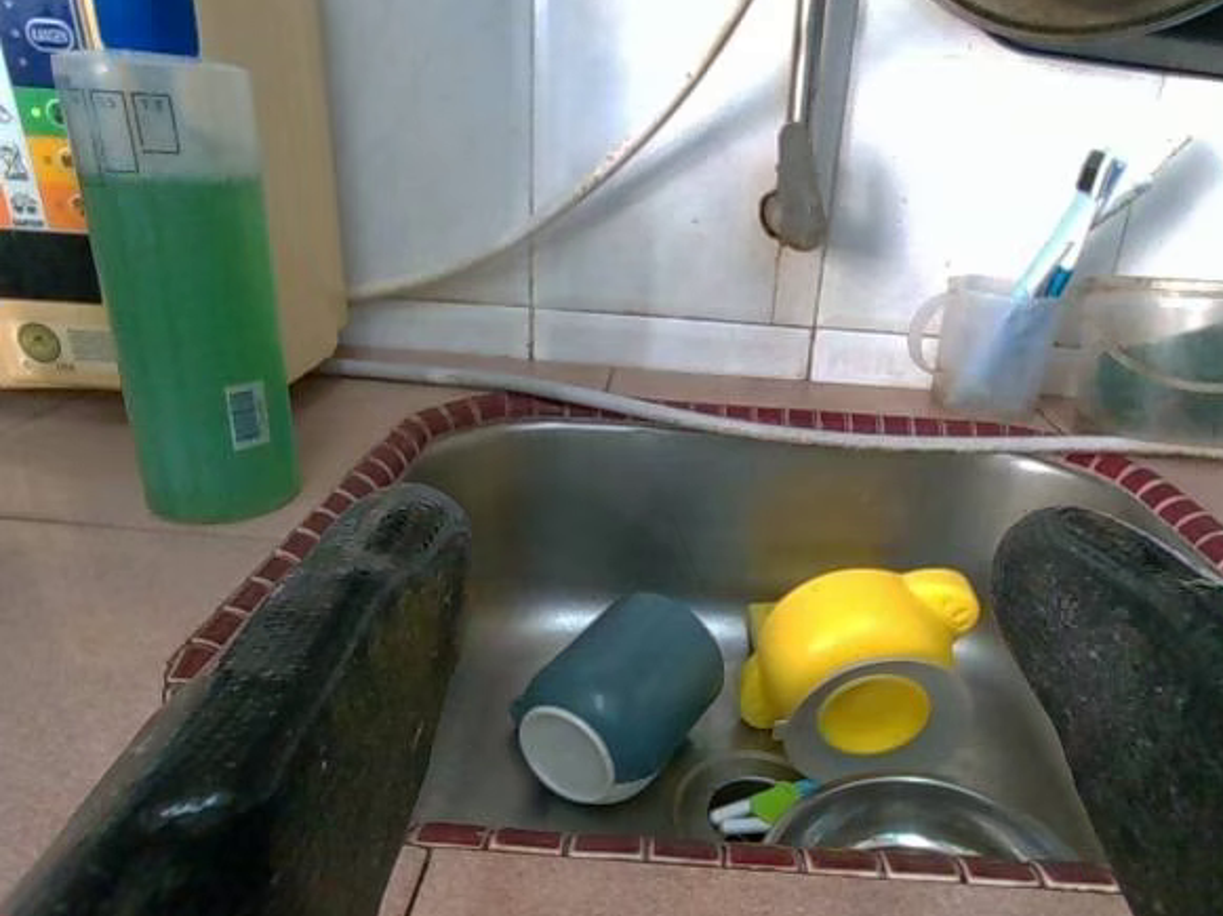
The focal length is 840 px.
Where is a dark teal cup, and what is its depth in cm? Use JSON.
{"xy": [622, 693], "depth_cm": 40.6}
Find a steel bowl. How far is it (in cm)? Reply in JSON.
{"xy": [906, 820], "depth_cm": 39.1}
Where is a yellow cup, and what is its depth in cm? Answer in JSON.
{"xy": [851, 655], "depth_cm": 42.3}
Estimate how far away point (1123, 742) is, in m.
0.077
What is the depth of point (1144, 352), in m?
0.462
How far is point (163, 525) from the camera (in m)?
0.338
